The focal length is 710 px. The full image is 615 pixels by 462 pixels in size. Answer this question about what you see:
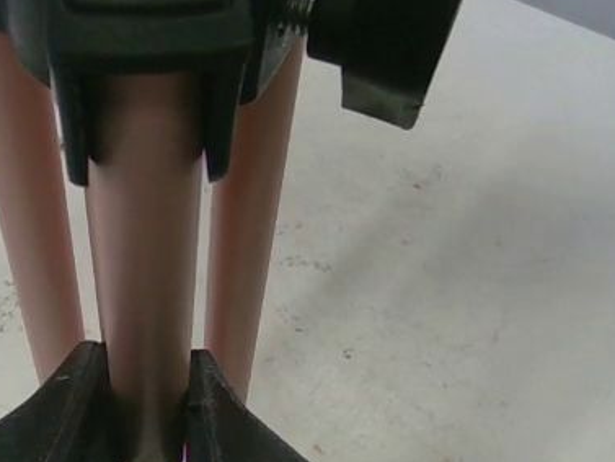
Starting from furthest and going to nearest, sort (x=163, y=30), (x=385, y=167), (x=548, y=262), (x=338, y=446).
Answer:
(x=385, y=167), (x=548, y=262), (x=338, y=446), (x=163, y=30)

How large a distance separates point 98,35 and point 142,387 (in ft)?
0.20

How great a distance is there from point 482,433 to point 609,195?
219 millimetres

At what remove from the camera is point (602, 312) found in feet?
1.52

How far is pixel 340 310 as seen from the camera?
43.6 cm

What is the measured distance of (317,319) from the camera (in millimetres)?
430

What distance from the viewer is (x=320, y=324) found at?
1.405 feet

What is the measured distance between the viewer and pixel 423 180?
1.703 feet

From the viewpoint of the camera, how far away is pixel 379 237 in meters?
0.48

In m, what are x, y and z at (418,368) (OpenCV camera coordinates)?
(0.061, 0.079, 0.418)

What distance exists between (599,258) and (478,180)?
0.302 ft

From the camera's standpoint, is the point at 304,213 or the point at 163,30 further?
the point at 304,213

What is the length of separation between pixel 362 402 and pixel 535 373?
103mm

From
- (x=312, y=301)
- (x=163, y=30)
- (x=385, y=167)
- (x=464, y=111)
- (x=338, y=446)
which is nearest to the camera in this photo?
(x=163, y=30)

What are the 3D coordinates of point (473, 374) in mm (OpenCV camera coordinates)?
(92, 82, 420)

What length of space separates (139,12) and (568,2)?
2.339 feet

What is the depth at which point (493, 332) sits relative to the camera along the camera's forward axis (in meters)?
0.44

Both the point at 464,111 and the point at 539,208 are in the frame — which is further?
the point at 464,111

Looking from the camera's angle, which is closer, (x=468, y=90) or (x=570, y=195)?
(x=570, y=195)

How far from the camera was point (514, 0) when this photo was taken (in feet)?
2.24

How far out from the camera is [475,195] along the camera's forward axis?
0.52 metres

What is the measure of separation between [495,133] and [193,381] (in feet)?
1.57

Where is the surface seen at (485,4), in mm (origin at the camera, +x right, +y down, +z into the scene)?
(151, -198, 675)
